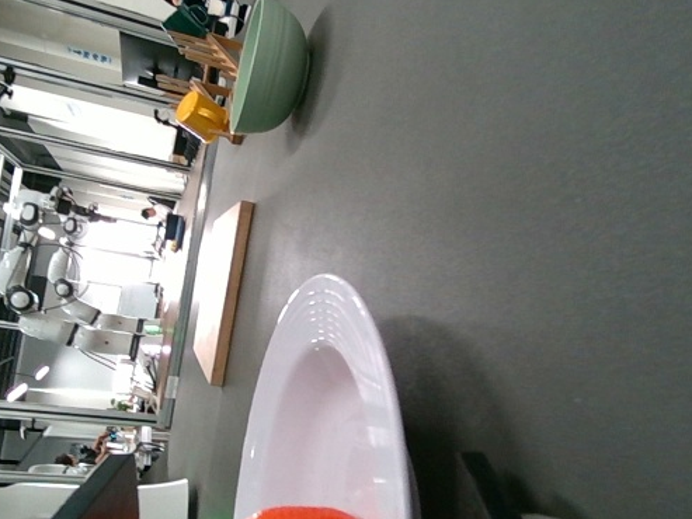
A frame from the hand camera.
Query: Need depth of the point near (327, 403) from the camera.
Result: 267 millimetres
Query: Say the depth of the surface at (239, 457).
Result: 506 millimetres
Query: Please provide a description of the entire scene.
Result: A grey work surface, seen in a sideways view, holds a white dish with an orange-red object in it, a wooden board, a green bowl and a yellow mug by a wooden rack. Beyond the surface is a brightly lit indoor area with metal framing and white robot arms. Some people are visible in the background.
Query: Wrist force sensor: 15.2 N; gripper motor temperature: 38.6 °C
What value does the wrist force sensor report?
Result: The wrist force sensor reports 15.2 N.
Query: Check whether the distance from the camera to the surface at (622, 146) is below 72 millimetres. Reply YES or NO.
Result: NO
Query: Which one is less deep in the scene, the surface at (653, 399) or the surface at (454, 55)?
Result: the surface at (653, 399)
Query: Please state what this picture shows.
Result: The picture, which appears turned on its side, shows a grey tabletop holding several kitchen items, with white robot arms in the background.
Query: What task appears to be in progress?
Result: The robot or hand-held gripper appears to be handling kitchenware on a table, although the exact task is not clear.
